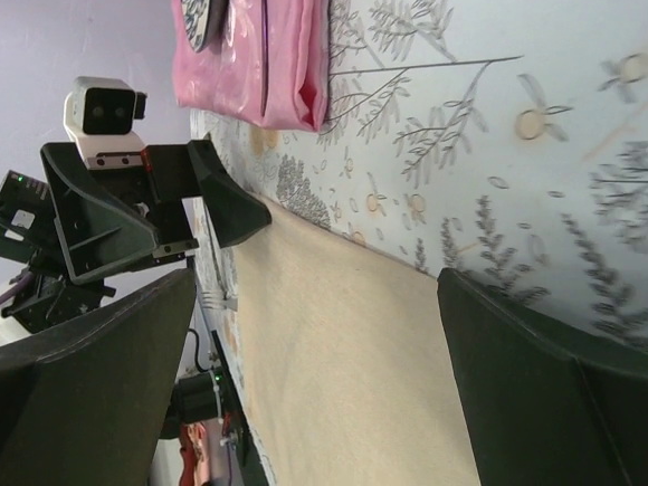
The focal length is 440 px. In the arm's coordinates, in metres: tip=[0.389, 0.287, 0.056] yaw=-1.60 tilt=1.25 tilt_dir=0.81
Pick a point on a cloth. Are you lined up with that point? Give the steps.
Cloth: at (216, 78)
Spot straight below the gripper: (421, 264)
Error right in the picture ≈ -0.301 m
Error up in the picture ≈ 0.104 m
Picture right, in the arm's axes = (cos(yaw), sin(yaw)) = (cos(-1.60), sin(-1.60)) = (-0.029, -1.000)
Picture up, in the arm's axes = (-sin(yaw), cos(yaw)) = (1.000, -0.029)
Move = error right × picture right + error up × picture up = -0.301 × (-0.029, -1.000) + 0.104 × (1.000, -0.029) = (0.113, 0.298) m
Target = tip + move = (0.389, 0.287) + (0.113, 0.298) = (0.502, 0.585) m
Length of the move = √(0.113² + 0.298²) = 0.319 m
Lined up (within 0.02 m)? 0.319 ≥ 0.02, so no
